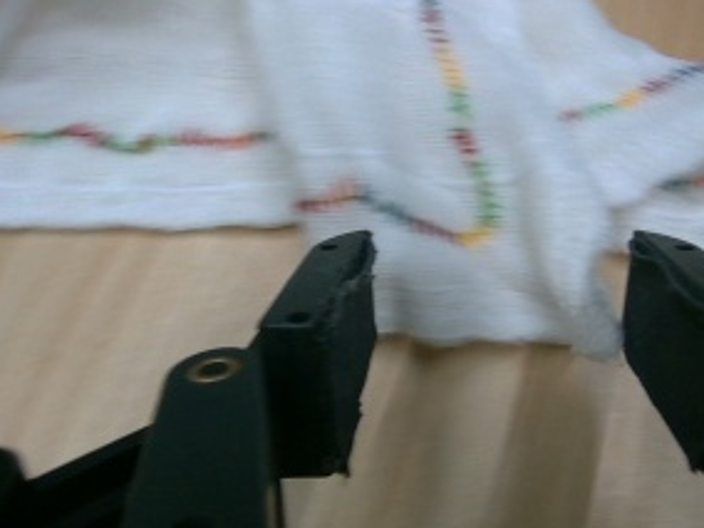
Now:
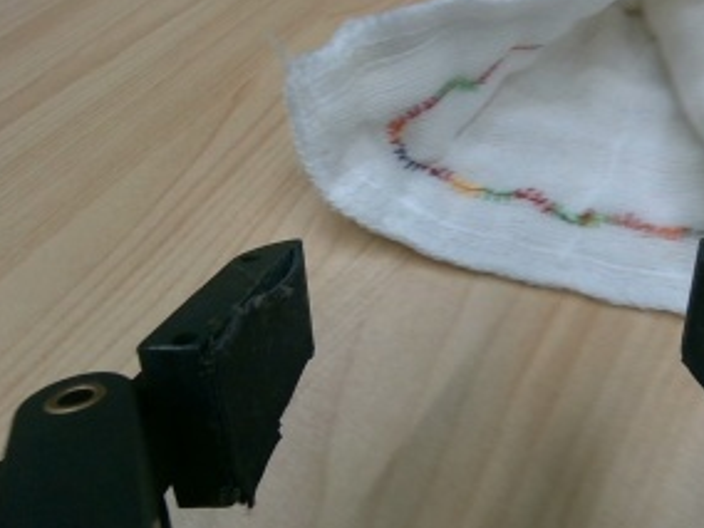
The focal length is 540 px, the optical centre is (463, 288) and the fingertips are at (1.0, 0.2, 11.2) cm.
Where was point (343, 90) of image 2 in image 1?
out of view
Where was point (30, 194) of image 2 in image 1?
out of view
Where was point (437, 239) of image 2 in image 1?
out of view
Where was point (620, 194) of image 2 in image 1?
[186, 111]
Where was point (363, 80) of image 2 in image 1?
out of view
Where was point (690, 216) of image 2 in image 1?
[262, 120]
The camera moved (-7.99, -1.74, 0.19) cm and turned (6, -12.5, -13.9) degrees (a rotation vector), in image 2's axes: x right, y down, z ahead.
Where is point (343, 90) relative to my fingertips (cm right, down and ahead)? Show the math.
Match in image 1: out of view, so can't triangulate
Depth ≈ 15.5 cm
Right of the camera = (x - centre x) × depth / focal length = (343 - 463) × 15.5 / 540 = -3.4 cm
Down from the camera = (y - centre y) × depth / focal length = (90 - 288) × 15.5 / 540 = -5.7 cm
From the fingertips = (right, down, depth) - fingertips = (-3.4, -5.7, 15.5) - (1.0, 0.2, 11.2) = (-4.4, -5.9, 4.3) cm
Between the fingers? no
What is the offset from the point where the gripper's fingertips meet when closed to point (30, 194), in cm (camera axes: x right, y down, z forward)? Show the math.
Match in image 1: out of view, so can't triangulate
Depth ≈ 17.0 cm
Right of the camera ≈ -13.8 cm
Down from the camera ≈ -3.0 cm
From the fingertips = (right, down, depth) - fingertips = (-13.8, -3.0, 17.0) - (1.0, 0.2, 11.2) = (-14.8, -3.2, 5.8) cm
Between the fingers? no
